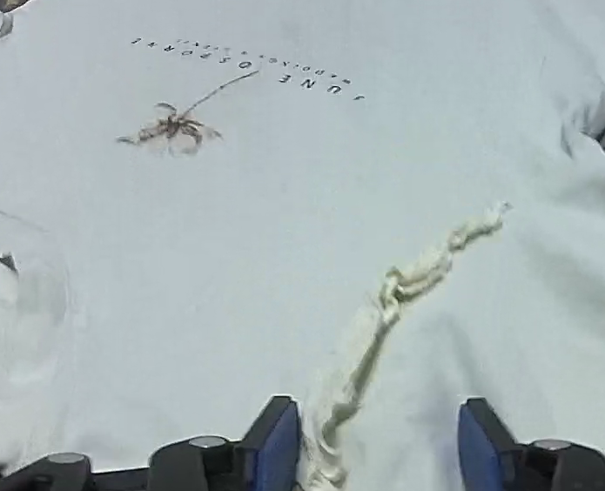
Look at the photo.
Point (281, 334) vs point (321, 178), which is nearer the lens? point (281, 334)
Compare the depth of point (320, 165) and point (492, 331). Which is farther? point (320, 165)
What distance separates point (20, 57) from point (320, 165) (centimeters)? about 22.1 centimetres
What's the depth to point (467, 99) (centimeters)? about 26.2 centimetres
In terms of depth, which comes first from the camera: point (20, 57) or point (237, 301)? point (237, 301)
